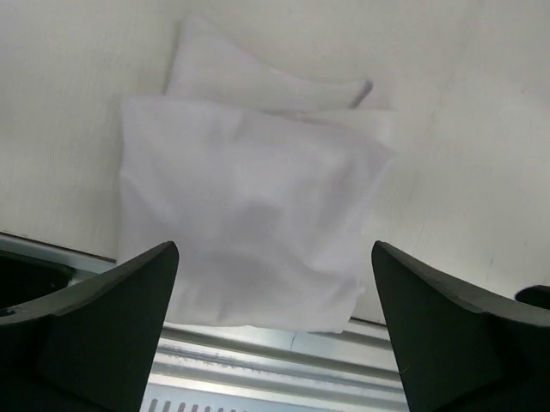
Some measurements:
The folded white t-shirt at (x=249, y=215) and the point at (x=172, y=330) sit about 116 millimetres from each other.
The depth of the point at (x=172, y=330) is 279 millimetres.
The estimated depth of the folded white t-shirt at (x=249, y=215) from the camera is 276 millimetres.
